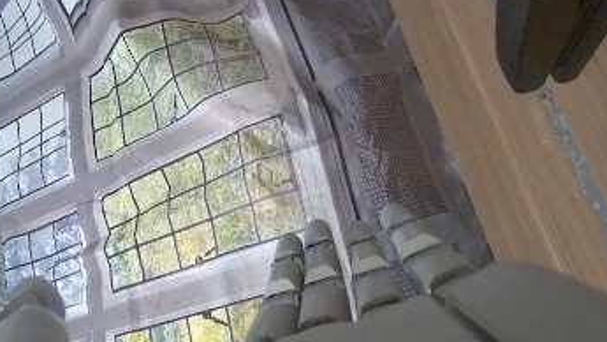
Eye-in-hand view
Quick one: depth of the spot at x=243, y=240?

0.542 meters

What's the length of the vector from the spot at x=454, y=233 to the spot at x=164, y=242?

0.416 meters

Looking at this photo, is the spot at x=400, y=76 farther from the camera than the spot at x=454, y=233?

Yep

Which is farther from the spot the photo was taken from, the spot at x=489, y=90 or the spot at x=164, y=242?

The spot at x=164, y=242

